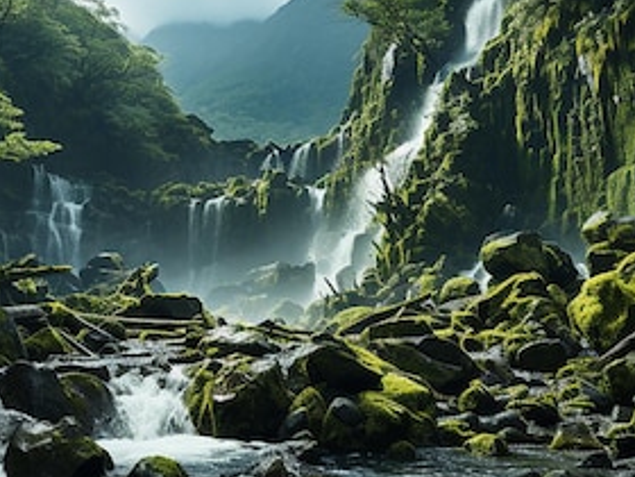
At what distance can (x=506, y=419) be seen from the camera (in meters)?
12.4

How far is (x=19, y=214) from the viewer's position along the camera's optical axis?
2096 inches

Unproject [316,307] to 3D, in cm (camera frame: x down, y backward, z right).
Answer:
(422, -4384, -23)

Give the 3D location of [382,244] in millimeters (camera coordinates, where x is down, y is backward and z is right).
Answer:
(372, -45273, 3797)

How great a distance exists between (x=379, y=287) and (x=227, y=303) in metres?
17.8

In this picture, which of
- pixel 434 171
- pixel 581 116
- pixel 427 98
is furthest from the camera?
pixel 427 98

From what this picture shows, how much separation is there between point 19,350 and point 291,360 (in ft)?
21.6

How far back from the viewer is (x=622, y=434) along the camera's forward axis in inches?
407

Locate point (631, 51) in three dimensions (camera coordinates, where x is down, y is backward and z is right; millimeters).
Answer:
(-7795, -32054, 12879)

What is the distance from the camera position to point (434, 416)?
481 inches

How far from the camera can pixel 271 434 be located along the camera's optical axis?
11728 mm

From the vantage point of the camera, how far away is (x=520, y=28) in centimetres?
4144

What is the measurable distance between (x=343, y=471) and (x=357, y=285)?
1422 inches

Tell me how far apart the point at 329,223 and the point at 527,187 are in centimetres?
1939

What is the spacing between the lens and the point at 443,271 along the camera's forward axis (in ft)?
125

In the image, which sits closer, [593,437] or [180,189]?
[593,437]

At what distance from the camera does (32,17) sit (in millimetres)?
55258

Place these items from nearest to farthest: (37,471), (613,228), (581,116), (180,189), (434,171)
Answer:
(37,471) → (613,228) → (581,116) → (434,171) → (180,189)

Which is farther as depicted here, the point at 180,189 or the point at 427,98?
the point at 180,189

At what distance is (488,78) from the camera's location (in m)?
43.0

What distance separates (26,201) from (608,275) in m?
46.9

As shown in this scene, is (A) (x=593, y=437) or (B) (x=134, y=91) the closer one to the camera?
(A) (x=593, y=437)

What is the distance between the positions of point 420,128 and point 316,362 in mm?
41197
